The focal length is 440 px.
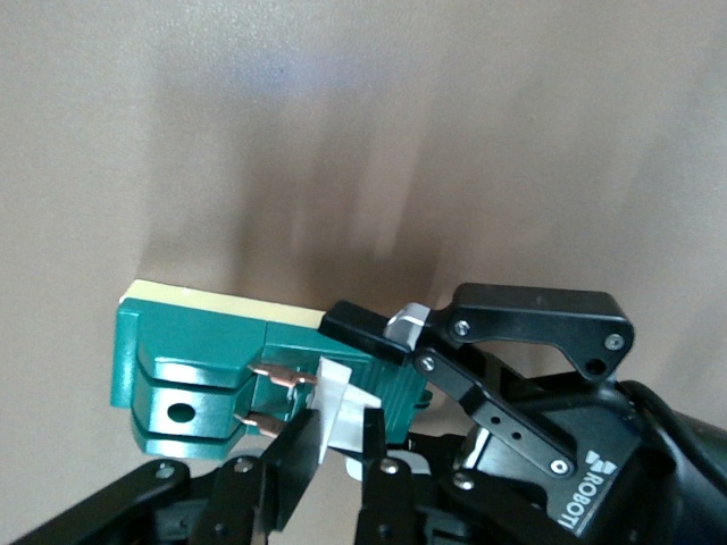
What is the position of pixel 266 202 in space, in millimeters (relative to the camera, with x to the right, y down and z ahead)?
(-38, -27, 166)

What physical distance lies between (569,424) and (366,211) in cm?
10.5

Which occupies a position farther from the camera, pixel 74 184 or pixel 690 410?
pixel 690 410

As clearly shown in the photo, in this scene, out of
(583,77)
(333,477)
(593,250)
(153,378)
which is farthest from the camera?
(333,477)

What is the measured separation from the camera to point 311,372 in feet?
0.526

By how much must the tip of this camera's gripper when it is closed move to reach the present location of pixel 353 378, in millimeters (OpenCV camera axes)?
(6, -20, 2)

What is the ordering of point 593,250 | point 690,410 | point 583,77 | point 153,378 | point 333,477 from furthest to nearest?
point 690,410 → point 333,477 → point 593,250 → point 583,77 → point 153,378

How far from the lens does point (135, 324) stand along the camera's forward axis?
5.85 inches

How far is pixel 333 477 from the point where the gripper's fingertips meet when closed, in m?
0.071

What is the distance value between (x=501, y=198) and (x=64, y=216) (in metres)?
0.166

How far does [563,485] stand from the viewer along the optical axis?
0.155m

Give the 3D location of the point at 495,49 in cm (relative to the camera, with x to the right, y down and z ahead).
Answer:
(4.7, -8.2, 15.8)

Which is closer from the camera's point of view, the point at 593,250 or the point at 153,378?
the point at 153,378

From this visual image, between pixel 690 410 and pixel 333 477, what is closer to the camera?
pixel 333 477

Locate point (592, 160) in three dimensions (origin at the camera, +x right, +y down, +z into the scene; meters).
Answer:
(0.093, -0.047, 0.180)

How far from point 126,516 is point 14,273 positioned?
11.4 cm

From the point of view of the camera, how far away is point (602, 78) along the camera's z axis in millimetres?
168

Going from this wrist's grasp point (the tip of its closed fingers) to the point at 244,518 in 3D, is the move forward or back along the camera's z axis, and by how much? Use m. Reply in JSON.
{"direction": "back", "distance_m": 0.072}

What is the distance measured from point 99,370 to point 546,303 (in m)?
0.176

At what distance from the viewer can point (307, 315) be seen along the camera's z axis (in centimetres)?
17.9

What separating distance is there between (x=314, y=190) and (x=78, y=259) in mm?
91

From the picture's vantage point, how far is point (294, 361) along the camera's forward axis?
0.518 ft

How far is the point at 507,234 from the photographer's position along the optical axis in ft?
0.610

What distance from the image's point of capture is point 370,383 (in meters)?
0.168

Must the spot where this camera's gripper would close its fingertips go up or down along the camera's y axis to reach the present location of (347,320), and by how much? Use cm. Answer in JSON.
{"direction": "up", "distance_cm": 4.2}

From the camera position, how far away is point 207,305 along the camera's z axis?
0.542 ft

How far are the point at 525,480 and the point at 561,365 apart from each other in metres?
0.078
